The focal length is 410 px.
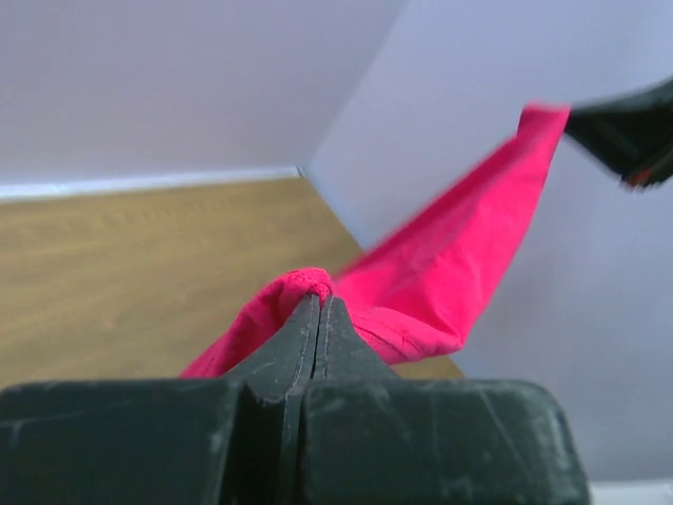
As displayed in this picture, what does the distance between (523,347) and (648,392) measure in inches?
8.03

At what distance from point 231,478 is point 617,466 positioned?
948mm

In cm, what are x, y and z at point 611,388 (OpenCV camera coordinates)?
(48.7, 24.1, 71.5)

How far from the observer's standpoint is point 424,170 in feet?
2.797

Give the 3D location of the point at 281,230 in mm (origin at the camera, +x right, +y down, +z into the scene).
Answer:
(-111, -45, 839)

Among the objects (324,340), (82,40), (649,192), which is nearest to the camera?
(324,340)

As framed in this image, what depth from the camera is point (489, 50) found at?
0.727 m

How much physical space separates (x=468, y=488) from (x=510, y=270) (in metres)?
0.823

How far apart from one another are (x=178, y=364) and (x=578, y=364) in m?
0.685

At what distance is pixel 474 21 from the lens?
73.2cm

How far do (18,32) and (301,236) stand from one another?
0.531 meters

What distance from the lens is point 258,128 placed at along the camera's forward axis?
0.836m

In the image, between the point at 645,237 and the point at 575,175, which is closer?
the point at 645,237

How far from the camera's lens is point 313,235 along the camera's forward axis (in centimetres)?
88.3

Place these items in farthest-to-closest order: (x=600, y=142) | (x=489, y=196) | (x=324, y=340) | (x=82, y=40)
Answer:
(x=82, y=40) > (x=600, y=142) > (x=489, y=196) > (x=324, y=340)

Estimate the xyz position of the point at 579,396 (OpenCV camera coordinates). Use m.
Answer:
(0.453, 0.269, 0.752)

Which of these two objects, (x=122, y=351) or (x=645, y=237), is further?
(x=645, y=237)

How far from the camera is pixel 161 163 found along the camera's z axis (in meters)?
0.750

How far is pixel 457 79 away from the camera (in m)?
0.772

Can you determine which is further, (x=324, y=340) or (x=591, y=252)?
(x=591, y=252)

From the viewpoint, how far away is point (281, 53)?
0.722 meters

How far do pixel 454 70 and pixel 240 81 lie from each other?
39.5 centimetres

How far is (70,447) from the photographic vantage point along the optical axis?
0.101ft
